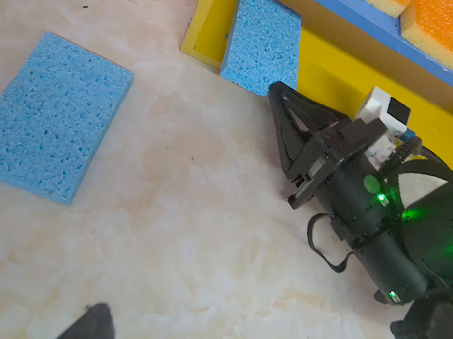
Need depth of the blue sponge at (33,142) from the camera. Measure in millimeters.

About 248 millimeters

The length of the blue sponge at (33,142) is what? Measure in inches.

About 4.7 inches

